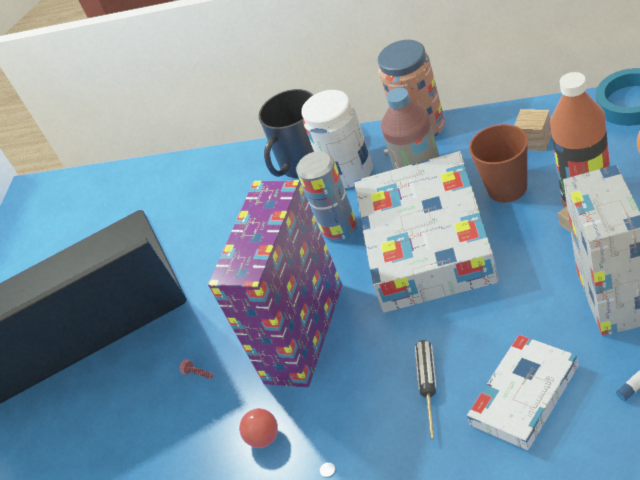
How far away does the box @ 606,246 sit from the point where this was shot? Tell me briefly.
Roughly 105 cm.

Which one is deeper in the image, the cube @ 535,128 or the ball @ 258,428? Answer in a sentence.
That's the cube.

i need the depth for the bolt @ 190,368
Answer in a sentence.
The depth is 129 cm.

